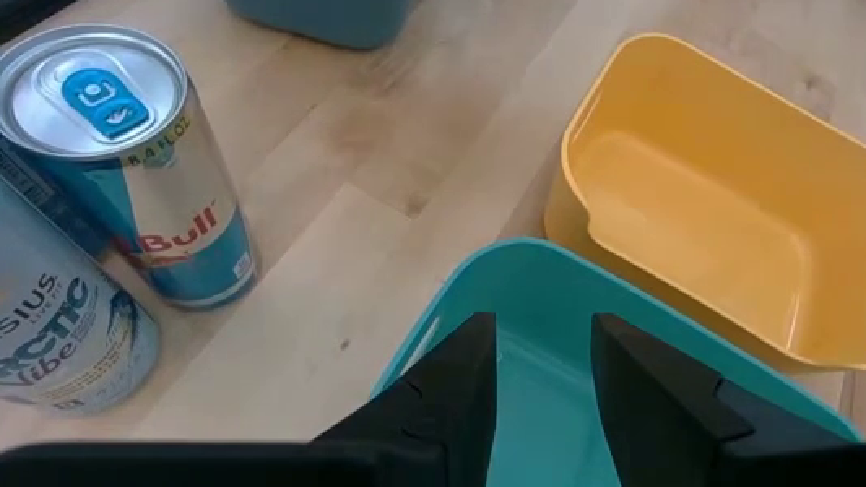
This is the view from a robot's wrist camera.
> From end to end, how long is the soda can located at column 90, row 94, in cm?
12.3 centimetres.
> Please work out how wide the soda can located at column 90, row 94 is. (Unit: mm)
50 millimetres.
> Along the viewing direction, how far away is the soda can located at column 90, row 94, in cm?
15.7 centimetres.
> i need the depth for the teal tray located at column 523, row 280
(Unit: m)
0.246 metres.
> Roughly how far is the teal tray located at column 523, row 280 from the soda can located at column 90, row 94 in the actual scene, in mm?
172 millimetres.
